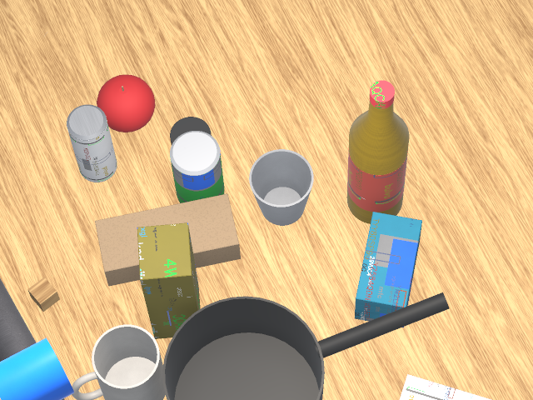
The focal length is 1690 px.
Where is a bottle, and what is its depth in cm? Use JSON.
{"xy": [377, 157], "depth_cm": 211.0}
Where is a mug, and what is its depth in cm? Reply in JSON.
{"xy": [125, 367], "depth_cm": 220.1}
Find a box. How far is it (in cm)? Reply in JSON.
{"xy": [167, 277], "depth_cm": 203.9}
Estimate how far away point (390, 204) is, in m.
2.237
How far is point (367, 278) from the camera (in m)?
2.172
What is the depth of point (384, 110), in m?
2.042
